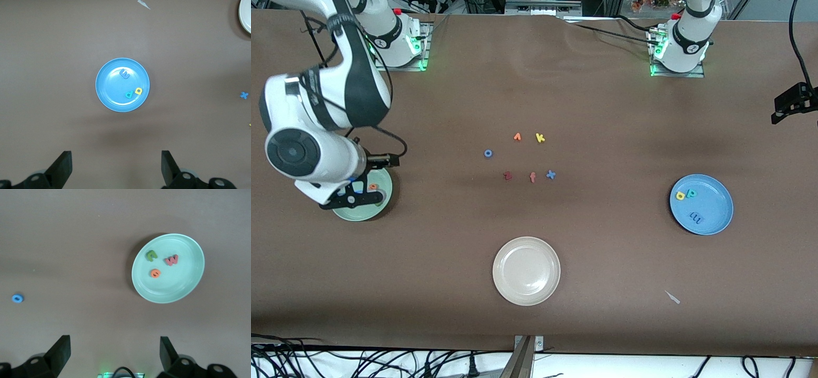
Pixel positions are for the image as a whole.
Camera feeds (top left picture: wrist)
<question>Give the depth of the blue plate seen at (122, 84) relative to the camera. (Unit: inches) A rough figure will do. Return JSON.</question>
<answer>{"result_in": 23}</answer>
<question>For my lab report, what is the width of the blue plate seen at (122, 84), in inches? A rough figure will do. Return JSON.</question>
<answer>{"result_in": 8}</answer>
